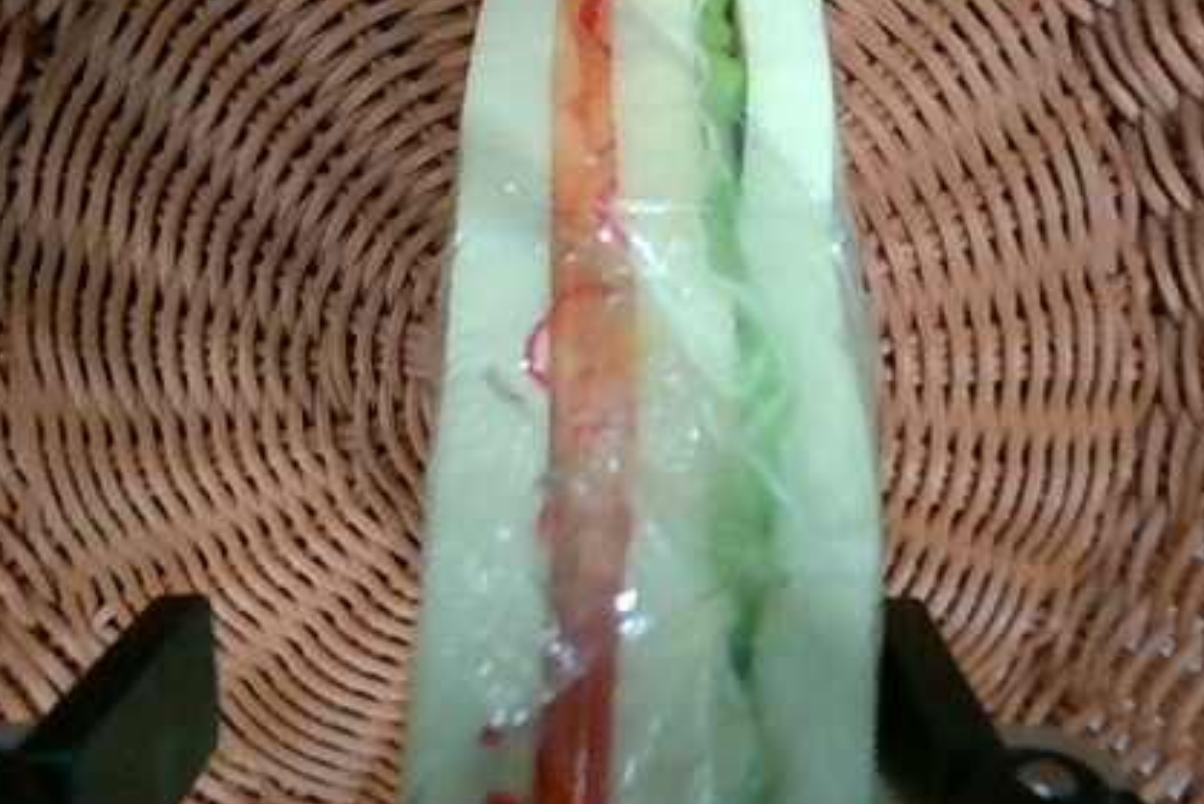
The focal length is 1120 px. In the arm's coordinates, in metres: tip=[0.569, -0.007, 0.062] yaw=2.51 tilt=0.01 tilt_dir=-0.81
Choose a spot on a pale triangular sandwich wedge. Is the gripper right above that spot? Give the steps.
Pale triangular sandwich wedge: at (640, 505)
Where the gripper would land: (550, 614)
Gap right in the picture ≈ 0.013 m
Gap up in the picture ≈ 0.031 m
Picture right, in the arm's axes = (cos(yaw), sin(yaw)) = (cos(2.51), sin(2.51)) = (-0.807, 0.590)
Picture up, in the arm's axes = (-sin(yaw), cos(yaw)) = (-0.590, -0.807)
Move = gap right · picture right + gap up · picture up = 0.013 · (-0.807, 0.590) + 0.031 · (-0.590, -0.807) = (-0.029, -0.017) m
New position = tip + move = (0.569, -0.007) + (-0.029, -0.017) = (0.540, -0.024) m
Length of the move = √((-0.029)² + (-0.017)²) = 0.034 m
Lined up (within 0.02 m)? 0.034 ≥ 0.02, so no
